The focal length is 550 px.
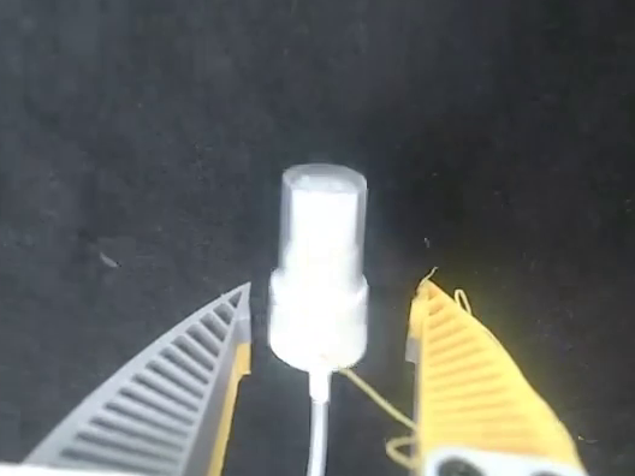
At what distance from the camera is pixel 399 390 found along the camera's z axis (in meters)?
0.155

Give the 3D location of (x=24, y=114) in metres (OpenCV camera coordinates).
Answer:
(-0.060, -0.025, 0.110)

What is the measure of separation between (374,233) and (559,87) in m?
0.050

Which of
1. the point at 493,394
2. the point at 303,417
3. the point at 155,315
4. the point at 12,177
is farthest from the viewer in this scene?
the point at 303,417

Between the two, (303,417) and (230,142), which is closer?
(230,142)

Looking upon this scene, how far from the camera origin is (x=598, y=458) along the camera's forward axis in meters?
0.173

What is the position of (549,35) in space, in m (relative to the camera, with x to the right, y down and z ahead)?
(0.045, -0.040, 0.106)

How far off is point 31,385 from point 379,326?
0.095m

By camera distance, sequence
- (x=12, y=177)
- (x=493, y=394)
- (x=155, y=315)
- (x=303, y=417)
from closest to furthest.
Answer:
(x=493, y=394)
(x=12, y=177)
(x=155, y=315)
(x=303, y=417)

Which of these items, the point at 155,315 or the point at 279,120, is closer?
the point at 279,120

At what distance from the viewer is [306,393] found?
153mm

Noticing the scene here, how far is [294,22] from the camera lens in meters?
0.103

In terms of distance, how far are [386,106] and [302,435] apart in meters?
0.100

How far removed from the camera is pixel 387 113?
0.113m

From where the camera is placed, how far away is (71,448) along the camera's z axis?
0.083 m

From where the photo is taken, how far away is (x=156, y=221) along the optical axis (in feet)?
0.408

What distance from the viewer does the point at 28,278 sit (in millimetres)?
131

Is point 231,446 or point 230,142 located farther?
point 231,446

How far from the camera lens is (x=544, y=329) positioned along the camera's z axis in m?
0.146

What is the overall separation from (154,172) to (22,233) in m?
0.035

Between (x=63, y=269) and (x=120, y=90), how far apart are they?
48mm

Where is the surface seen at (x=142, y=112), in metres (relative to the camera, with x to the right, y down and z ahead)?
(-0.036, -0.026, 0.111)
